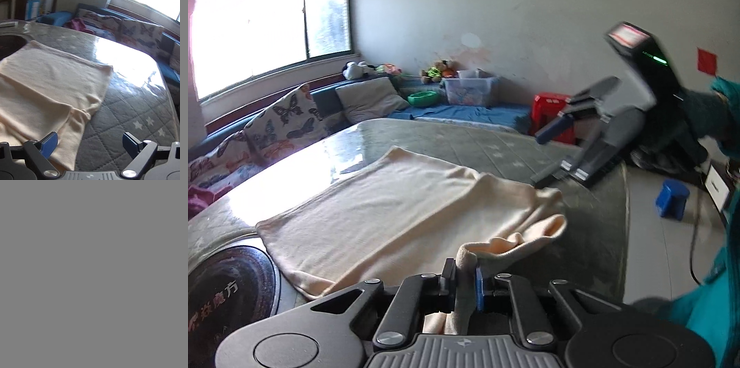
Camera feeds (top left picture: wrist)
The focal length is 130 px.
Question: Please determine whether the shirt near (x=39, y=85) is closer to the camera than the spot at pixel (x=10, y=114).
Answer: no

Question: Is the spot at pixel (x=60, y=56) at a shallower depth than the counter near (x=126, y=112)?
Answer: no

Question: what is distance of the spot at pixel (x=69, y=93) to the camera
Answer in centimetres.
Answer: Close to 27.9 cm.

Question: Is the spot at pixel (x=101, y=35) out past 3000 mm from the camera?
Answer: no

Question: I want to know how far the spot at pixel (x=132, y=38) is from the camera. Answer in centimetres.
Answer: It's 171.1 cm away.

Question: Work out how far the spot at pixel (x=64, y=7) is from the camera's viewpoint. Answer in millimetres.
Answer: I'd estimate 1860 mm.

